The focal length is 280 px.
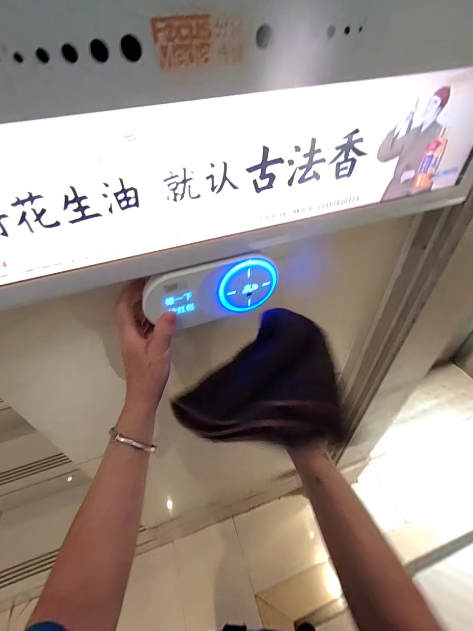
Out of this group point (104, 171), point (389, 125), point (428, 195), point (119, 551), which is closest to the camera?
point (104, 171)

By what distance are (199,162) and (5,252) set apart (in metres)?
0.175

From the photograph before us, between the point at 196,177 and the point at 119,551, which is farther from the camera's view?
the point at 119,551

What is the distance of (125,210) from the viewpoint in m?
0.228

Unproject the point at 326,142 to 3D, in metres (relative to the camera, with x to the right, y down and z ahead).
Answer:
(0.080, -0.158, 0.250)

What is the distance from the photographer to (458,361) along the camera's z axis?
163.8 centimetres

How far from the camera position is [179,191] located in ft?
0.763

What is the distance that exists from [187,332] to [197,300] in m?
0.120

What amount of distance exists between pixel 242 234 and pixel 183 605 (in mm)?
1363

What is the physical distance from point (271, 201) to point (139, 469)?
1.079 feet

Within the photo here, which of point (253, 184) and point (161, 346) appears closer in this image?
point (253, 184)

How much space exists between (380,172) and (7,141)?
326mm

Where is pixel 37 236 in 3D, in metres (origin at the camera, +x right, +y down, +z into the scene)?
(-0.164, -0.066, 0.216)

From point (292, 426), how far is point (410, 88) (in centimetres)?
30.7

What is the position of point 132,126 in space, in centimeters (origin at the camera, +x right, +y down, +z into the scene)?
(-7.6, -13.8, 19.0)

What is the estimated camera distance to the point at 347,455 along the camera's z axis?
1.092 meters

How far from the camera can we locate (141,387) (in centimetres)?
31.2

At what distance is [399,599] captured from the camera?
0.282 metres

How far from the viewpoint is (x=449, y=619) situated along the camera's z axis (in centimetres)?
107.0

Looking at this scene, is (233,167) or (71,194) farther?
(233,167)

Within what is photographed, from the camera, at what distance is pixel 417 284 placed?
48.1 centimetres

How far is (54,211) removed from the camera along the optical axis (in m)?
0.208

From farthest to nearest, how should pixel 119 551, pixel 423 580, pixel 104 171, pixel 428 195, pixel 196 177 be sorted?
pixel 423 580
pixel 428 195
pixel 119 551
pixel 196 177
pixel 104 171
